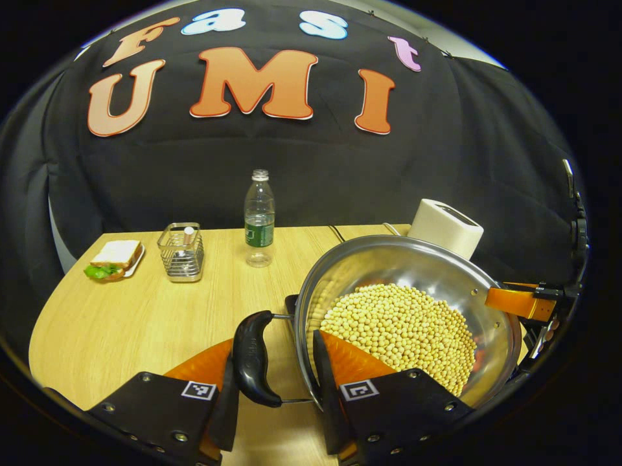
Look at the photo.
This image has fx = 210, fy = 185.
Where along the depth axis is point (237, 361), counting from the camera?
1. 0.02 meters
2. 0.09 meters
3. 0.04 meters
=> 2
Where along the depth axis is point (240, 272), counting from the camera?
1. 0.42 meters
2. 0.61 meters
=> 1
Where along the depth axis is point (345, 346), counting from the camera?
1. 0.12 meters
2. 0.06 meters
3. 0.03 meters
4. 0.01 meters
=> 1
